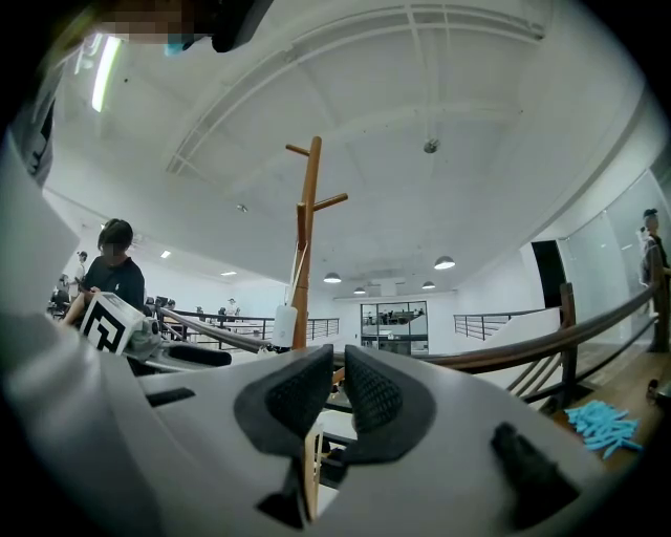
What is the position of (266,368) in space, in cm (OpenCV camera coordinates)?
(-3.6, 5.1, 6.9)

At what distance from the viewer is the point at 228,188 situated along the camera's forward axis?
284.8 centimetres

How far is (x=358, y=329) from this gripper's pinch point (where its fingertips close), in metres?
7.814

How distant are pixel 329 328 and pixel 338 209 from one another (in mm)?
5508

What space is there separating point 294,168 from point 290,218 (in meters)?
1.487

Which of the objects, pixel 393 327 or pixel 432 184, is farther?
pixel 393 327

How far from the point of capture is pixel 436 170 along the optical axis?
2.326m

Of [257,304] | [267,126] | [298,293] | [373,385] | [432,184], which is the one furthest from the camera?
[257,304]

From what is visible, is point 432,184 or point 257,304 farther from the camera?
point 257,304

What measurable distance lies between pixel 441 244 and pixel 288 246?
484.7 centimetres

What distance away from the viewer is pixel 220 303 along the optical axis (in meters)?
5.483

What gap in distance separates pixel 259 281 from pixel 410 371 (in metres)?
7.243

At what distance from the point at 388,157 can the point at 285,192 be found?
214.3 centimetres

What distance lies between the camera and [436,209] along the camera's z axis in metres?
3.177

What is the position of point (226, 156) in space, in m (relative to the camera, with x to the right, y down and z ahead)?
(-1.995, -2.023, 2.177)

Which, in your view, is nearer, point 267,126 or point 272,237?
point 267,126

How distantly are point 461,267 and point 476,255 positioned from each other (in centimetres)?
105.0

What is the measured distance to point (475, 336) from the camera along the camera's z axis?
4182 mm

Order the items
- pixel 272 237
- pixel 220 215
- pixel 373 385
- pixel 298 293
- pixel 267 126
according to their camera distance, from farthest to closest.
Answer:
pixel 272 237
pixel 220 215
pixel 267 126
pixel 298 293
pixel 373 385

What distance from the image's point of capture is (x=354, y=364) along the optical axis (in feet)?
0.301

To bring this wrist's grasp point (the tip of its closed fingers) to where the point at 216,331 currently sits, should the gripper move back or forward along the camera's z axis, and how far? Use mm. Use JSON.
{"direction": "forward", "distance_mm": 843}

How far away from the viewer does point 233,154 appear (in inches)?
85.33

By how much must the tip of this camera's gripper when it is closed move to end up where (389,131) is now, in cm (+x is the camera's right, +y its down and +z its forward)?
(79.6, -210.0, 176.5)

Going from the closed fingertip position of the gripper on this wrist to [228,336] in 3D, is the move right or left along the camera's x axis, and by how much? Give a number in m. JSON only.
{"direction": "left", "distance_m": 0.716}

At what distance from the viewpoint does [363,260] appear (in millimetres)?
5631

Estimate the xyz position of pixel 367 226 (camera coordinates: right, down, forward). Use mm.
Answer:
(798, -1096, 4001)

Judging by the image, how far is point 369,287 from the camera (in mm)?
7134
